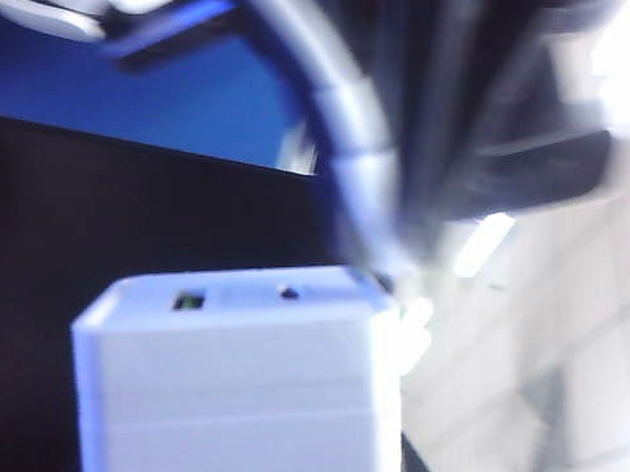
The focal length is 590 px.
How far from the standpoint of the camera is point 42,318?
14.67 inches

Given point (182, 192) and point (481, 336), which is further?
point (481, 336)

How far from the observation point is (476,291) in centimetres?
416.7

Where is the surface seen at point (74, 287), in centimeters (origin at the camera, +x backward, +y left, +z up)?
(-38.4, 15.6, -3.3)

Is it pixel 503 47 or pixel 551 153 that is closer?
pixel 503 47

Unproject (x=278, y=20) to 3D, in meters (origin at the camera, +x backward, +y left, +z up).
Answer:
(-0.098, 0.006, 0.036)

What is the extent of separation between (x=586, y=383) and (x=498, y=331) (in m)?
0.88

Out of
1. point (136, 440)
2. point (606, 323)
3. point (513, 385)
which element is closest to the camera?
point (136, 440)

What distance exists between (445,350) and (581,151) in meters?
4.33

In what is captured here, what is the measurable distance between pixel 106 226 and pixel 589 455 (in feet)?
9.42

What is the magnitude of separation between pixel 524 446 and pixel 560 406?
0.33m

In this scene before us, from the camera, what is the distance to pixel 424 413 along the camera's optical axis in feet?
14.23

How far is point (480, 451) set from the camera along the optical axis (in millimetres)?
3559

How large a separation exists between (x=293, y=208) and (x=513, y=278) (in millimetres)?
3608

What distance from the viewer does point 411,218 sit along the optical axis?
0.10 m

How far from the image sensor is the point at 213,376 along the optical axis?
0.269 ft

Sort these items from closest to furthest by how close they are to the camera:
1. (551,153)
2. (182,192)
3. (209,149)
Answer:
(551,153) < (182,192) < (209,149)

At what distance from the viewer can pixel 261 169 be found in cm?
44.1

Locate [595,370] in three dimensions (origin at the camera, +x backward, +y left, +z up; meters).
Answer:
(-2.846, -1.332, -0.635)

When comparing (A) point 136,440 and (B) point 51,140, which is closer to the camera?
(A) point 136,440

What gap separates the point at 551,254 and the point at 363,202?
3665 millimetres

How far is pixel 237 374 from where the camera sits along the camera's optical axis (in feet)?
0.27

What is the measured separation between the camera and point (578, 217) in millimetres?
3338
